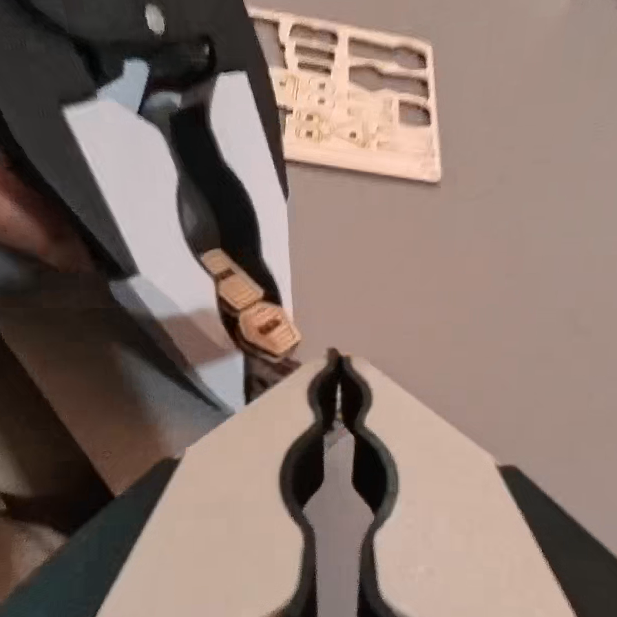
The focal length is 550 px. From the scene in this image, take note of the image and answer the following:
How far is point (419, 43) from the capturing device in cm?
31.6

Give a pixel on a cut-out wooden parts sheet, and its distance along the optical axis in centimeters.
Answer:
[360,102], 28.9 centimeters

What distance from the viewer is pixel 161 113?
0.621 feet

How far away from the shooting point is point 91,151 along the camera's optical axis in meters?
0.147

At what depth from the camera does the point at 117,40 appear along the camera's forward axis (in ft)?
0.494

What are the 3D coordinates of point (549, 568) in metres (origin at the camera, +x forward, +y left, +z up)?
(0.069, -0.033, -0.036)

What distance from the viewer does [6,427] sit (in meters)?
0.285

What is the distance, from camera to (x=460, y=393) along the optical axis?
220 mm

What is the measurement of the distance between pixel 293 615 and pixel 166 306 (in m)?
0.110

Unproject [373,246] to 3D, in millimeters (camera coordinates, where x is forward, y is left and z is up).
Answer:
(250, -30, 24)

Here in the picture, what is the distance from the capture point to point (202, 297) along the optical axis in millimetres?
169

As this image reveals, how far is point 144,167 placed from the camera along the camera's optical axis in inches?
6.20
